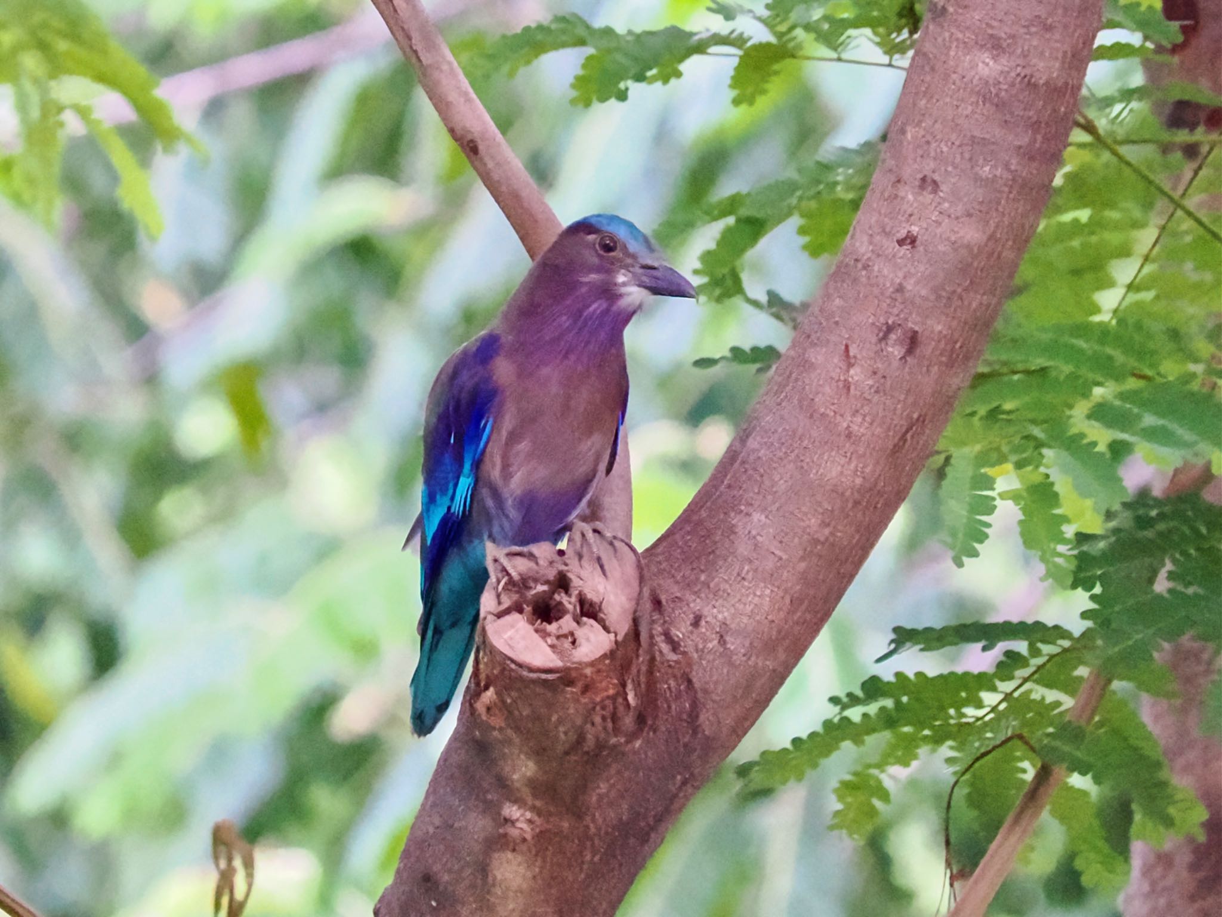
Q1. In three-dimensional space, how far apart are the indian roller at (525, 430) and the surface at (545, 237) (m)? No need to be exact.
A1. The distance is about 0.10 meters.

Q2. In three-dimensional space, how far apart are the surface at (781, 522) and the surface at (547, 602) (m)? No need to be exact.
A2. The distance is about 0.10 meters.

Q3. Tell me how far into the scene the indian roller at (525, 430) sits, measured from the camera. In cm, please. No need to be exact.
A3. That's 103 centimeters.

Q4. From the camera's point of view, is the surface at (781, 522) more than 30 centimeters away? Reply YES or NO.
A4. YES

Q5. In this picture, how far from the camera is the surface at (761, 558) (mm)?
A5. 814 millimeters from the camera.

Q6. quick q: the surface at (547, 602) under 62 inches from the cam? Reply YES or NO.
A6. YES

